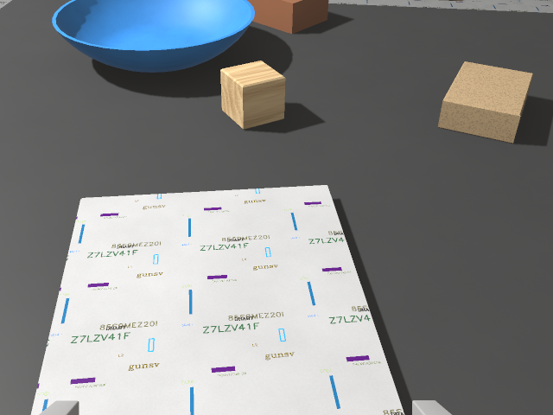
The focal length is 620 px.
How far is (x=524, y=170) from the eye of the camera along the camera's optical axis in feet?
1.362

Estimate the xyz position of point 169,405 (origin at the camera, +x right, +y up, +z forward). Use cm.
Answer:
(-4.3, -7.9, 25.0)

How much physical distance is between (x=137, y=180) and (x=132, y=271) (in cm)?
9.9

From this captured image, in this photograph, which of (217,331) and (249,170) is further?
(249,170)

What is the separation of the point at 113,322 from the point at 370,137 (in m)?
0.240

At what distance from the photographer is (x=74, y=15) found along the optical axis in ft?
1.842

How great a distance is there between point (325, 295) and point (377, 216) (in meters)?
0.086

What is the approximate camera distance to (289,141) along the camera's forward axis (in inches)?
17.38

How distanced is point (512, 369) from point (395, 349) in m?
0.052

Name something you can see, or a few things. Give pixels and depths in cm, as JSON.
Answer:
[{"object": "block", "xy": [252, 94], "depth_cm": 44.1}, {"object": "bowl", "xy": [153, 30], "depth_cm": 60.1}, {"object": "book", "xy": [213, 309], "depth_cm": 29.3}, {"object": "box", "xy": [486, 101], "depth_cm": 44.7}]

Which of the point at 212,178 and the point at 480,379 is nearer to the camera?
the point at 480,379

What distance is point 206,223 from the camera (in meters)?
0.347

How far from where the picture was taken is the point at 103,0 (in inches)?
23.25

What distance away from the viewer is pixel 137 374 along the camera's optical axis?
26.2cm

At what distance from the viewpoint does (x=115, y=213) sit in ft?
1.157

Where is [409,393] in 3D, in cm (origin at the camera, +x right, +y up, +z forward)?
(5.7, -8.0, 26.8)

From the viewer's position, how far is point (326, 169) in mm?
412

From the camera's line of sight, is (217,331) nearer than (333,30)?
Yes
